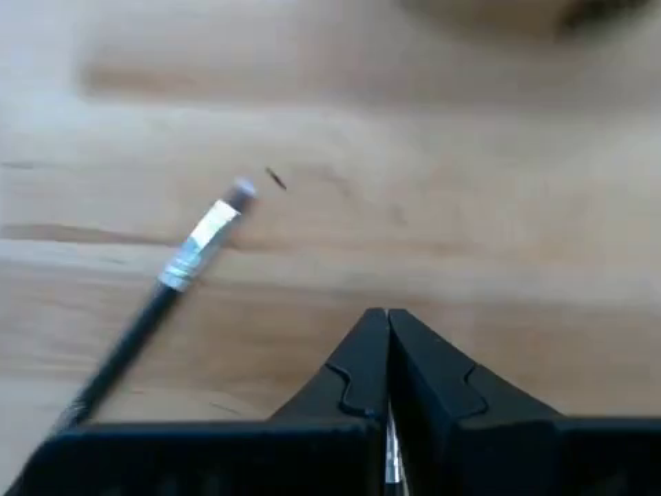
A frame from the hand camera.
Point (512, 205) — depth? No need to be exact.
138 millimeters.

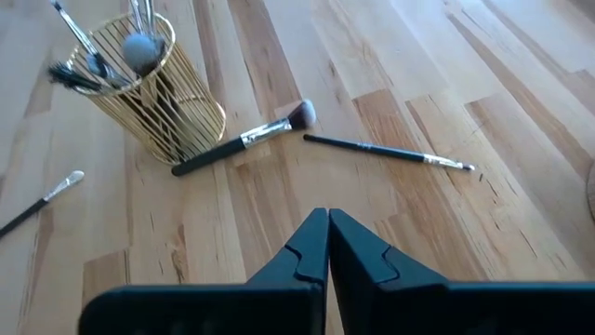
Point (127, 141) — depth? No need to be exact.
302 millimeters.

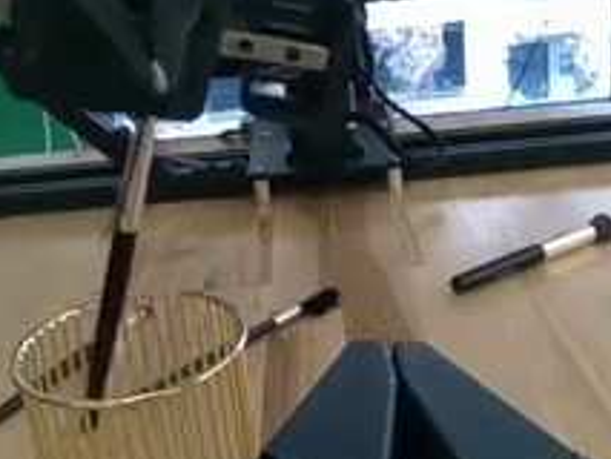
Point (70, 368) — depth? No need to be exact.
338 millimeters.

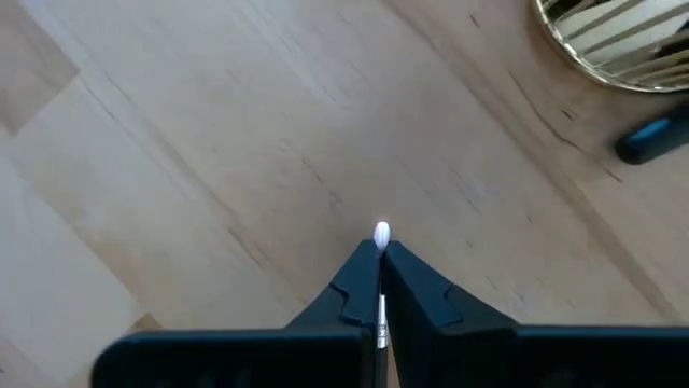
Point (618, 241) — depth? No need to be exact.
86 millimeters.

